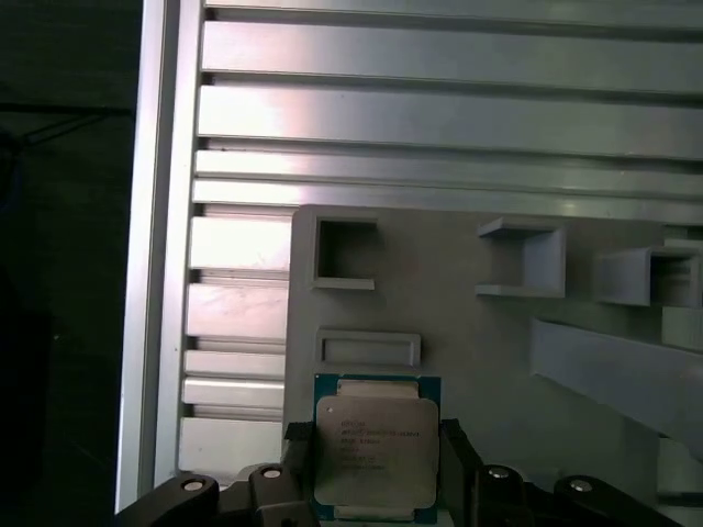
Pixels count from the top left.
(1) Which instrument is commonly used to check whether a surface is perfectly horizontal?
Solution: A spirit level
(2) Give the depth of the point at [302, 26] relative to the camera. Give it in cm. No need to be exact.
Solution: 26 cm
(3) i need the depth for the grey fixture plate at [461, 318]
Give it in cm. No need to be exact.
Solution: 25 cm
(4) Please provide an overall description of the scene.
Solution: A processor with a metal lid is positioned between the black jaws of a gripper at the bottom of the view. Behind it, a grey plate with several raised holders rests on a silvery, slatted metal surface. The area to the left of the metal frame is very dark.
(5) The slatted aluminium table at [439, 109] further away than the cpu at [377, 439]?
Solution: Yes
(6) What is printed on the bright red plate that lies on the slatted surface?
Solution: The plate on the slatted surface is grey rather than bright red, and no printing is visible on it.
(7) Out of the point at [300, 17] and the point at [107, 17], which one is the farther away?
Solution: The point at [107, 17]
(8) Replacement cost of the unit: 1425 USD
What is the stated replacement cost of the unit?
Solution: 1425 USD
